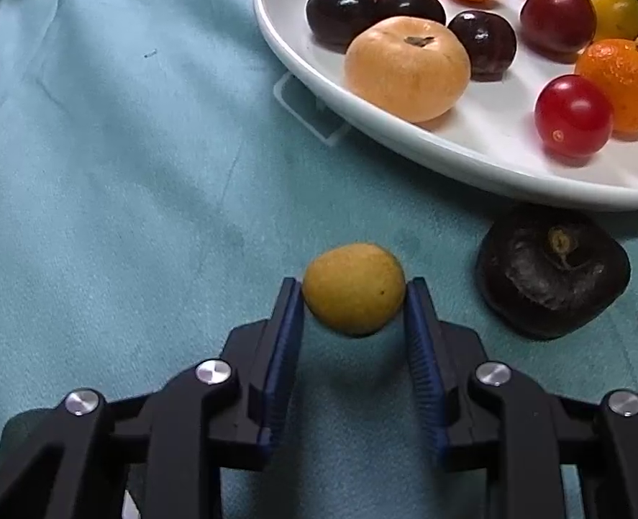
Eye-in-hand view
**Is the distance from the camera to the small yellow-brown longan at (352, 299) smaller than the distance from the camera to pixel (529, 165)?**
yes

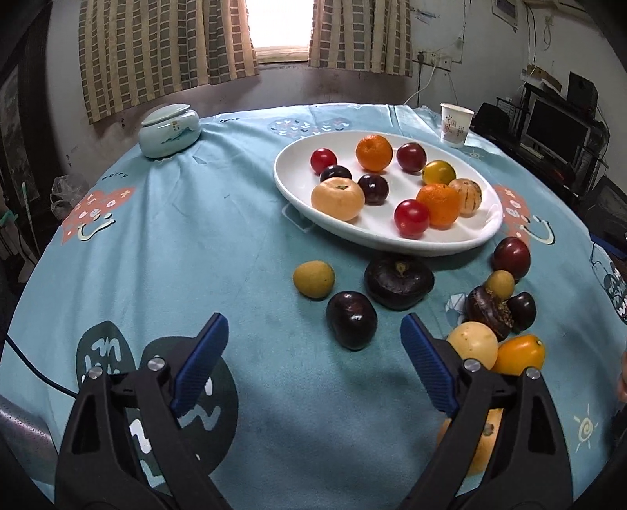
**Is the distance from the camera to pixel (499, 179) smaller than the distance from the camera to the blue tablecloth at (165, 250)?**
no

